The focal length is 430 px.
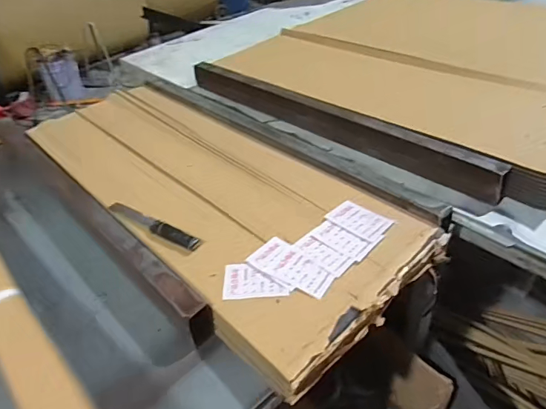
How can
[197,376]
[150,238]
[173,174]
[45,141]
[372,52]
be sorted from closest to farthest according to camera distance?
[197,376], [150,238], [173,174], [45,141], [372,52]

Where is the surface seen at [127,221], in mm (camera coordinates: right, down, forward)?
(-284, 32, 828)

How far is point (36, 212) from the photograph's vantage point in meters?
0.976

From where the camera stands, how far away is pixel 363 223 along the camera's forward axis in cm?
76.7

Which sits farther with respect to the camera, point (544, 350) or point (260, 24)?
point (260, 24)

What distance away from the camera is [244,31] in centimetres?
197.1

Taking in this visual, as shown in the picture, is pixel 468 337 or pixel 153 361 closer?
pixel 153 361

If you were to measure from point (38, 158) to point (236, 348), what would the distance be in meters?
0.722

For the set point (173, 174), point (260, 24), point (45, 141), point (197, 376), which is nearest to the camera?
point (197, 376)

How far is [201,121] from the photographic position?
111.2 cm

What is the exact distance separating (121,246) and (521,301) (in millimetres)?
1515

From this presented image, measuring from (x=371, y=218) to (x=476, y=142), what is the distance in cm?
43.8

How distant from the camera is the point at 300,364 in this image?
57.3 cm

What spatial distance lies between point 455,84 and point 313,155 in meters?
0.452

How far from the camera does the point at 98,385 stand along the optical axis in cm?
60.1

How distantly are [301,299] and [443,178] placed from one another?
1.630ft

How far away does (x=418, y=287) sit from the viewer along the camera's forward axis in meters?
0.981

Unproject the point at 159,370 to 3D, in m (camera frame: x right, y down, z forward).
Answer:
(-0.171, 0.250, 0.639)

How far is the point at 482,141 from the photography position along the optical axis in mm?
1027

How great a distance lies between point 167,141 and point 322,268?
563 mm

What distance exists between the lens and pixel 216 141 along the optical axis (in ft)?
3.356

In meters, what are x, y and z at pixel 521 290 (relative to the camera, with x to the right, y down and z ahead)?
(0.946, 0.327, 1.649)

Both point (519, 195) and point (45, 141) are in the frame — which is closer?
point (519, 195)
